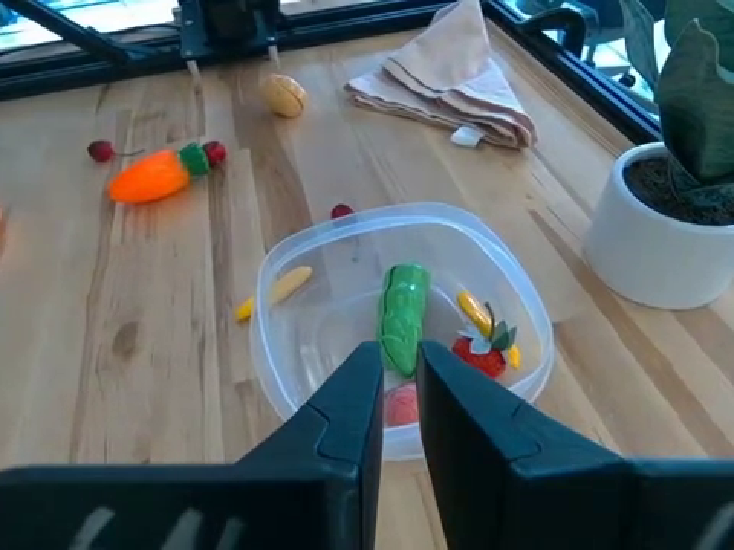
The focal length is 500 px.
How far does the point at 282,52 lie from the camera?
0.68 metres

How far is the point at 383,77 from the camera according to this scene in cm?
60.6

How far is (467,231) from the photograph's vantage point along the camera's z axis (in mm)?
360

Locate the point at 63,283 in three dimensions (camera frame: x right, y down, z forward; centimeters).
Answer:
(-23.7, 0.7, 38.0)

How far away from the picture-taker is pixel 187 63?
65.4 centimetres

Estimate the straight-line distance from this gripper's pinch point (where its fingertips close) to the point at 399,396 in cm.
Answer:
18.9

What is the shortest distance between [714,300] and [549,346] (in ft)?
0.42

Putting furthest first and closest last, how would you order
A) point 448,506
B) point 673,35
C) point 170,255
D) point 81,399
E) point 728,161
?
1. point 170,255
2. point 81,399
3. point 728,161
4. point 673,35
5. point 448,506

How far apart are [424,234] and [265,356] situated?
0.479 ft

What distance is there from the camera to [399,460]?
283 mm

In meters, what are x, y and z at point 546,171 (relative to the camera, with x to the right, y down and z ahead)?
(0.164, -0.095, 0.458)

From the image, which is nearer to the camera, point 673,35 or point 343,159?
point 673,35

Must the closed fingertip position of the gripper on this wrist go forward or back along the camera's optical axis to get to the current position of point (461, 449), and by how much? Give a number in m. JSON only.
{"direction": "back", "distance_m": 0.034}

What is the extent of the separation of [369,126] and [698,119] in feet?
1.13

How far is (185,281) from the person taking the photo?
1.228ft

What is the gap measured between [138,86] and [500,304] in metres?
0.55

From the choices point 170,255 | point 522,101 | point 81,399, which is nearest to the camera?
point 81,399

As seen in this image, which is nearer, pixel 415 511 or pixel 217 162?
pixel 415 511

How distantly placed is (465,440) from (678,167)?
302 mm

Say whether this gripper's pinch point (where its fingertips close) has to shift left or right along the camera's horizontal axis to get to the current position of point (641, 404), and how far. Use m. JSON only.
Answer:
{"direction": "right", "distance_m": 0.158}

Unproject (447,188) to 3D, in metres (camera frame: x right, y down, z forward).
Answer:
(0.072, -0.078, 0.451)

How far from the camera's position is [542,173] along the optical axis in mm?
456

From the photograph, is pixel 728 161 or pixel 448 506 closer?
pixel 448 506

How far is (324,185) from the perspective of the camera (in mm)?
469

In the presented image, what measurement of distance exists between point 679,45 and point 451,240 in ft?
0.61

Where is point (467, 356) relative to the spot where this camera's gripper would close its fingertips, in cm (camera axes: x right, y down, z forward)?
(5.5, 3.3, 20.8)

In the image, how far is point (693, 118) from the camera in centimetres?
25.0
